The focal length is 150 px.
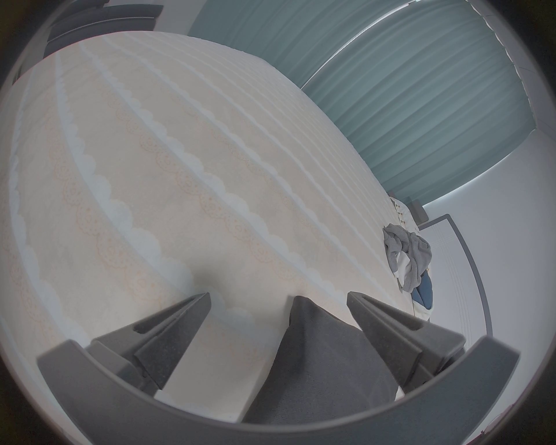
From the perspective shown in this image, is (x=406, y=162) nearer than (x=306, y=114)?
No

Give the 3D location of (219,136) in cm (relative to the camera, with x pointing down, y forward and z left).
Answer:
(-10.3, 15.9, 6.9)

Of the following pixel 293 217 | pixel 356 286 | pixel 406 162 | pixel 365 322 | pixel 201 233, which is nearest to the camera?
pixel 365 322

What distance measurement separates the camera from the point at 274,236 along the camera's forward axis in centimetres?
15.0

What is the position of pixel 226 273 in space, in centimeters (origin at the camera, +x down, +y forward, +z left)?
(3.9, 10.7, 3.8)

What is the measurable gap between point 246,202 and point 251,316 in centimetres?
10.2

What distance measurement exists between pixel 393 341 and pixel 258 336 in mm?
93

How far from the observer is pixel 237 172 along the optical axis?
6.09 inches

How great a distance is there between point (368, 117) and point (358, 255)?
4.475 feet

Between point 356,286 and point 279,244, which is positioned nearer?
point 279,244

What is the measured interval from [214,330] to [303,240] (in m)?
0.129

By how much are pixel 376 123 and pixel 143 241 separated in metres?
1.570

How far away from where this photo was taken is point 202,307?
7.8 cm

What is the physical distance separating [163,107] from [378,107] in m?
1.490

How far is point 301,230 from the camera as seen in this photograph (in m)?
0.181

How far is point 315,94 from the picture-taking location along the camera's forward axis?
3.379ft

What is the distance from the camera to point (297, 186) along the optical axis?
0.215 metres

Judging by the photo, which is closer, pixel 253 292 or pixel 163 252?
pixel 163 252

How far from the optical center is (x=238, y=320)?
97 mm

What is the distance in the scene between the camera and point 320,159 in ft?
1.069

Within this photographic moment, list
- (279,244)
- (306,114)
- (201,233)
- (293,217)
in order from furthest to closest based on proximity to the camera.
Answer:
(306,114), (293,217), (279,244), (201,233)

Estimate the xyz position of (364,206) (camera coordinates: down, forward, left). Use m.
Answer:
(-0.048, 0.404, -0.258)

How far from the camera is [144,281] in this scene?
0.070 metres
